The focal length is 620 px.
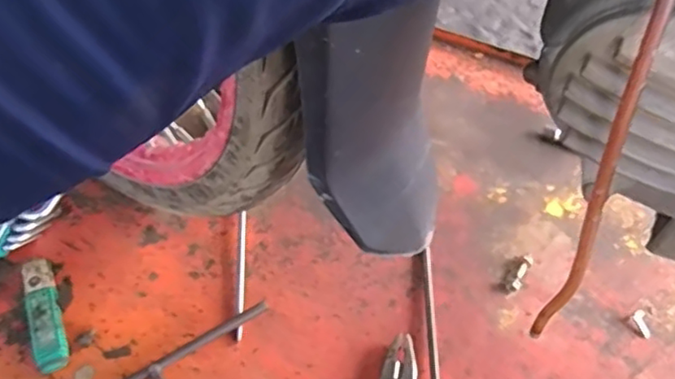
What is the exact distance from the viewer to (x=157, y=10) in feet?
0.459

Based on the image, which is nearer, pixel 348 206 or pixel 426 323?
pixel 348 206

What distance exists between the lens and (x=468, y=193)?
58.9cm

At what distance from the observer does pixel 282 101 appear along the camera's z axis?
0.326 m

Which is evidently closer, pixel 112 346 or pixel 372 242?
pixel 372 242

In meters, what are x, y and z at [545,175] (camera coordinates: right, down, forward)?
(0.203, -0.014, 0.601)

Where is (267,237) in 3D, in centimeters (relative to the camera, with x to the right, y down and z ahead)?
(-6.4, 4.3, 55.9)

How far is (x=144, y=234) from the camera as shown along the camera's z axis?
1.834 ft

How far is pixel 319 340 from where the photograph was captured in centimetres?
50.0

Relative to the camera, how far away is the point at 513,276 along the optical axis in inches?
20.82

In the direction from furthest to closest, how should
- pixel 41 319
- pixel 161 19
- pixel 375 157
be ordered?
1. pixel 41 319
2. pixel 375 157
3. pixel 161 19

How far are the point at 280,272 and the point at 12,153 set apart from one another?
378 millimetres

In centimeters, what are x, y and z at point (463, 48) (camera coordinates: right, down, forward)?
(14.7, -16.4, 71.5)

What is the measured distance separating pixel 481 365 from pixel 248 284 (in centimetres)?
20.2

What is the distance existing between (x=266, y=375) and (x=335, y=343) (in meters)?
0.060

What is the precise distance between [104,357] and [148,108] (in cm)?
38.4

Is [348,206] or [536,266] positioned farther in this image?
[536,266]

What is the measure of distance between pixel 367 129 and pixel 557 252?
324 millimetres

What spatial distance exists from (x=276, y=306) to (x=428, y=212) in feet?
0.693

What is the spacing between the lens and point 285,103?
328 mm

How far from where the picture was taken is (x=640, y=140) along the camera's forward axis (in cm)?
20.0

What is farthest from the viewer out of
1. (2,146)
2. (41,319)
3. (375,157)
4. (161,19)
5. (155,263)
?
(155,263)

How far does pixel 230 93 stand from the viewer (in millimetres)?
349
